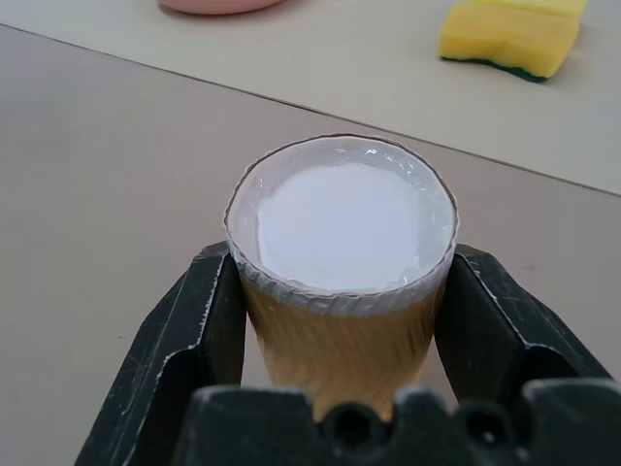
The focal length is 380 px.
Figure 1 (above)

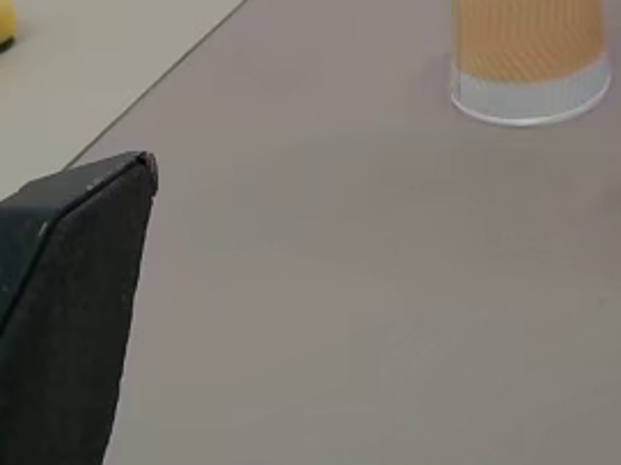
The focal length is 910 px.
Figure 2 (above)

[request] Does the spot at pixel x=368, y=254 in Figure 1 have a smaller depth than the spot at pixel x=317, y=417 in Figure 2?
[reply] Yes.
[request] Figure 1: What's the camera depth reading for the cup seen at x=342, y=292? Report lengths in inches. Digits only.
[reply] 2.7
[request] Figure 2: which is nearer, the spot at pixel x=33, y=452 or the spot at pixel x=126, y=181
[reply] spot at pixel x=33, y=452
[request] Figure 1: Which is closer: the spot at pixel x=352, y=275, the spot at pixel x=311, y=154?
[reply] spot at pixel x=352, y=275
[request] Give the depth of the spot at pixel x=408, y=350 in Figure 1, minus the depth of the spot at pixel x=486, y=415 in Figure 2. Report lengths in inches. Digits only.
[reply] -6.6
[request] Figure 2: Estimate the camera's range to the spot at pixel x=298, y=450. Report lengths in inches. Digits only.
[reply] 9.9
